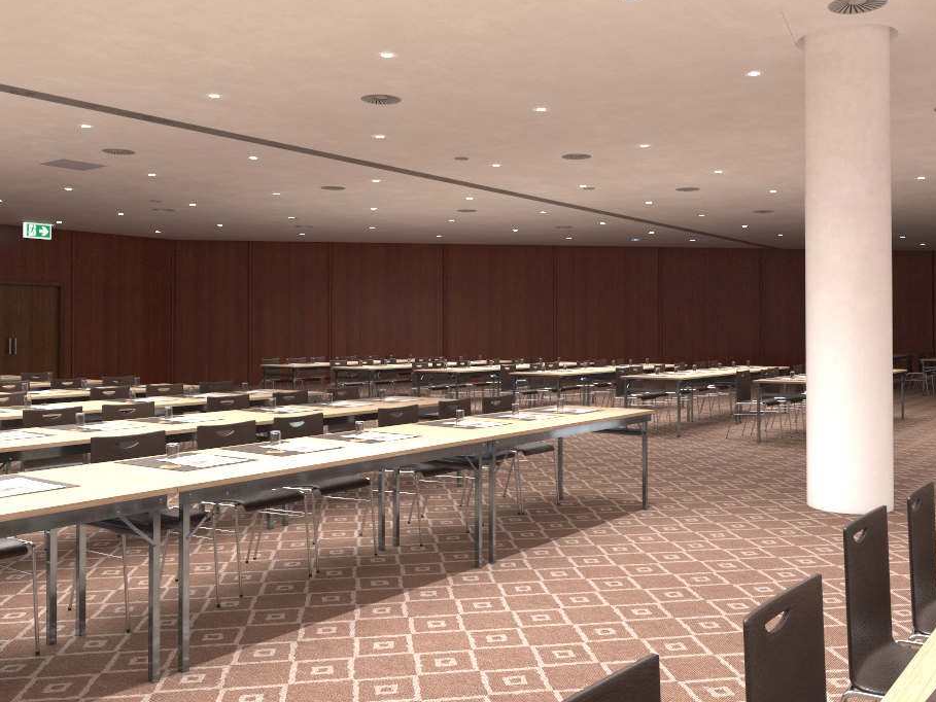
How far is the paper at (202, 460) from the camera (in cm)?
473.0
